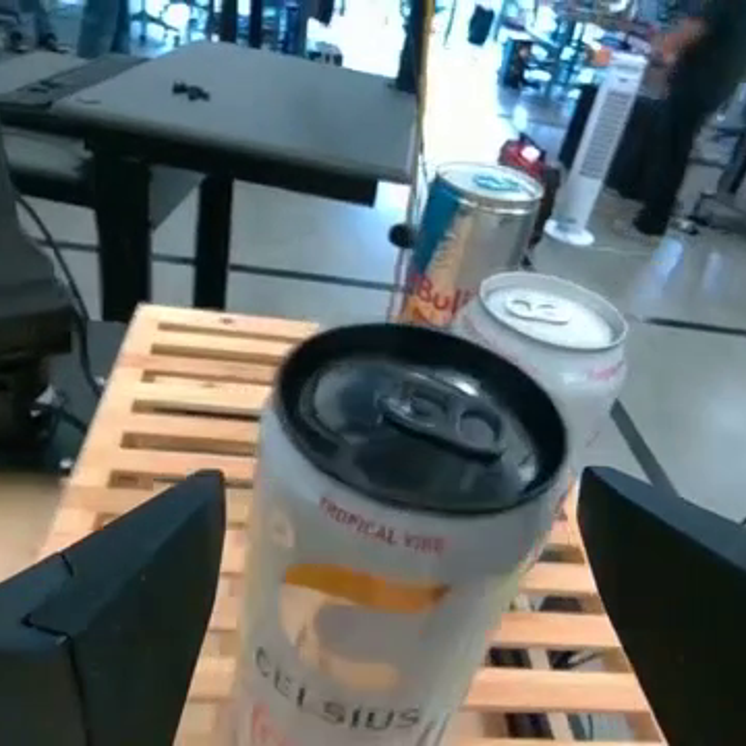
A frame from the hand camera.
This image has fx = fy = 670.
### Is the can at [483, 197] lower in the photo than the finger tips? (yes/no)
No

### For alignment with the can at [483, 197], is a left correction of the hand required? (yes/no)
No

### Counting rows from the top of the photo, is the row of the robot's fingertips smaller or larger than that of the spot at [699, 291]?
Larger

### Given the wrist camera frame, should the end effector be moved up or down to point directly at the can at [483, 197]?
Up

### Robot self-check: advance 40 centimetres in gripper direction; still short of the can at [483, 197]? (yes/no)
No

